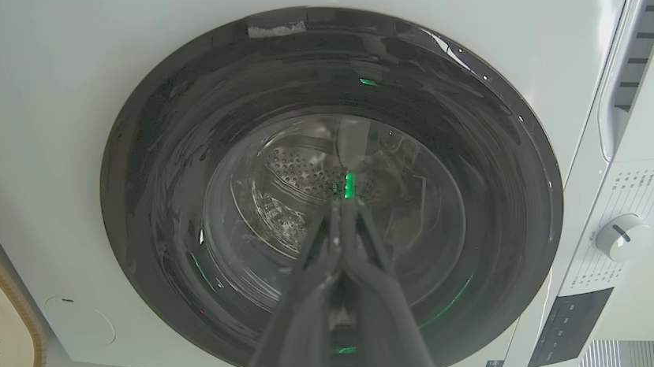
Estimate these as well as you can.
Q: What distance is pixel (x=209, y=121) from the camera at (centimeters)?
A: 38.1 centimeters
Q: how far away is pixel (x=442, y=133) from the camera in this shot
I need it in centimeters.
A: 37.0 centimeters
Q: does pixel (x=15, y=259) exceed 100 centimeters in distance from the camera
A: nope
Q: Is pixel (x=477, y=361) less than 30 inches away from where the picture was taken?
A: yep
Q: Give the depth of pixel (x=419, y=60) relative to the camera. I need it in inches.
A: 12.9 inches
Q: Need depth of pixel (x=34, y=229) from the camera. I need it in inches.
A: 20.3 inches
